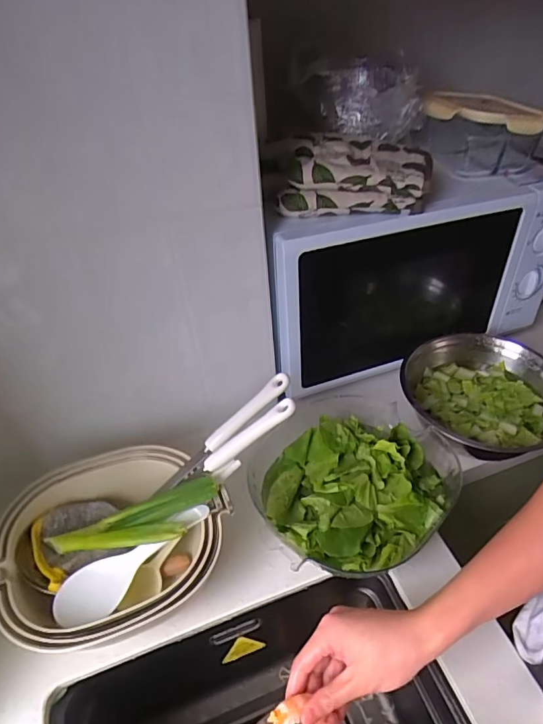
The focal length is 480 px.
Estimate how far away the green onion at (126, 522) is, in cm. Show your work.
Opposite edges: (56, 552), (219, 485)
Physical size across the view: about 18.7 cm
Apparent size = sqrt((219 - 56)^2 + (552 - 485)^2) = 176 px
Distance = focal length * physical size / apparent size = 480 * 18.7 / 176 = 51.0 cm
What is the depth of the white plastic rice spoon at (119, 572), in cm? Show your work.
Opposite edges: (53, 602), (208, 514)
Physical size across the view: about 18.7 cm
Apparent size = sqrt((208 - 53)^2 + (602 - 514)^2) = 178 px
Distance = focal length * physical size / apparent size = 480 * 18.7 / 178 = 50.4 cm
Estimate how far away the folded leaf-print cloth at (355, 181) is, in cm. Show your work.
Opposite edges: (280, 169), (433, 169)
Physical size across the view: about 19.0 cm
Apparent size = 433 - 280 = 153 px
Distance = focal length * physical size / apparent size = 480 * 19.0 / 153 = 59.6 cm
